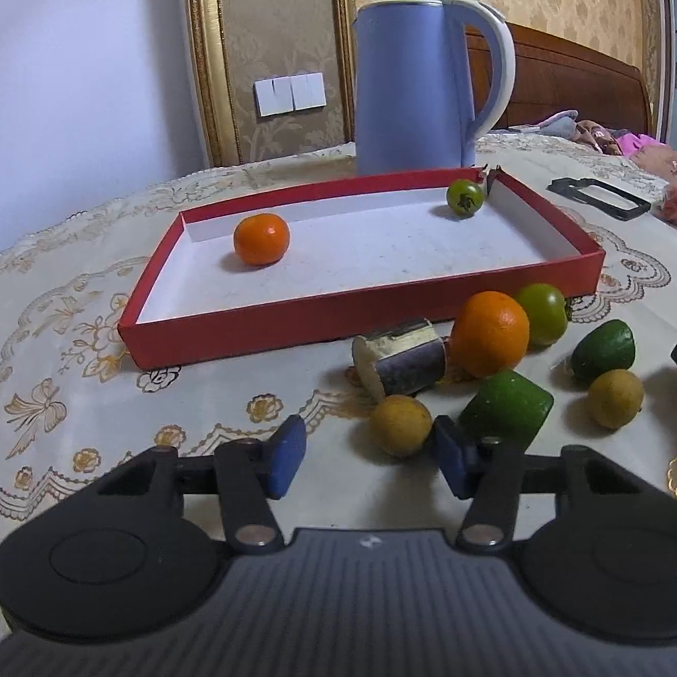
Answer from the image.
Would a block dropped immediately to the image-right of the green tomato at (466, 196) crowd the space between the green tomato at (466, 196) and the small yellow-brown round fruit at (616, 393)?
Yes.

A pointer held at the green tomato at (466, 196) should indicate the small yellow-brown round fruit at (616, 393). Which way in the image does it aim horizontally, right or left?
Right.

